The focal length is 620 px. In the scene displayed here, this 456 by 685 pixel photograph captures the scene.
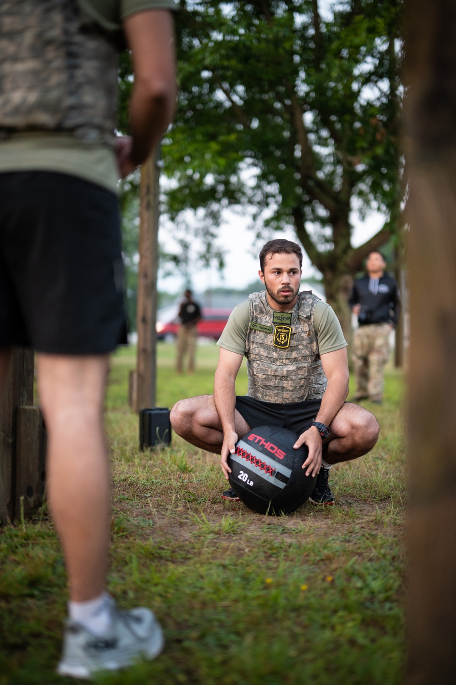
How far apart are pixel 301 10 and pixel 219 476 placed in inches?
378

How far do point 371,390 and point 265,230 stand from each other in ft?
29.9

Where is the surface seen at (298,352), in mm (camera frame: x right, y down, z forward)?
(441, 60, 3846)

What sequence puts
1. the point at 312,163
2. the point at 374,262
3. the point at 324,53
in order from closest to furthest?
the point at 374,262 → the point at 324,53 → the point at 312,163

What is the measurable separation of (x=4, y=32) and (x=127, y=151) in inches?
19.4

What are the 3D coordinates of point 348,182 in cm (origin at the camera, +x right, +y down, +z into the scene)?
(276, -367, 1414)

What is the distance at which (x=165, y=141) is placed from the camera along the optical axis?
12102mm

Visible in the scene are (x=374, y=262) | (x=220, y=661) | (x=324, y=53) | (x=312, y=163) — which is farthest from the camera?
(x=312, y=163)

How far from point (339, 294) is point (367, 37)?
579 centimetres

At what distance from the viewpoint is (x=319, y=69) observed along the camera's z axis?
1138cm

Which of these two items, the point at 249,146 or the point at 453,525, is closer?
the point at 453,525

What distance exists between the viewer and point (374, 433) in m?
3.62

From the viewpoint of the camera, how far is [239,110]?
518 inches

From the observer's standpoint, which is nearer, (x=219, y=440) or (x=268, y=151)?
(x=219, y=440)

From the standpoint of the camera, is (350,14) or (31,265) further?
(350,14)

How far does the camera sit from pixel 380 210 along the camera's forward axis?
12922 millimetres

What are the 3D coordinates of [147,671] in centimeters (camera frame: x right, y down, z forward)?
(-23, 94, 176)

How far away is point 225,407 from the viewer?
12.1 feet

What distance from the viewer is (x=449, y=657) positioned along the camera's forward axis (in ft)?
5.02

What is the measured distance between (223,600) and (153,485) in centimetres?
187

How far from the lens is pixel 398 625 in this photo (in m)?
2.15

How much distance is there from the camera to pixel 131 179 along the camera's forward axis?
15445 millimetres

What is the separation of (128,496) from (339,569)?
1634 mm
